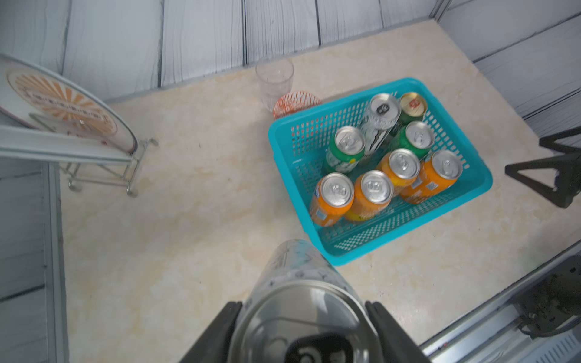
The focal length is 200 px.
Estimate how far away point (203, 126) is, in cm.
48.1
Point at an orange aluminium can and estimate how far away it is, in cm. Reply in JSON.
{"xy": [374, 185], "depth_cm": 32.8}
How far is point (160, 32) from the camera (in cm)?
44.2
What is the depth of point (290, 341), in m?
0.07
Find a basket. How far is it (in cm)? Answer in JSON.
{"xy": [301, 134], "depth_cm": 41.2}
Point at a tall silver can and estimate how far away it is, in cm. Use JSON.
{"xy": [301, 333], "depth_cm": 7.0}
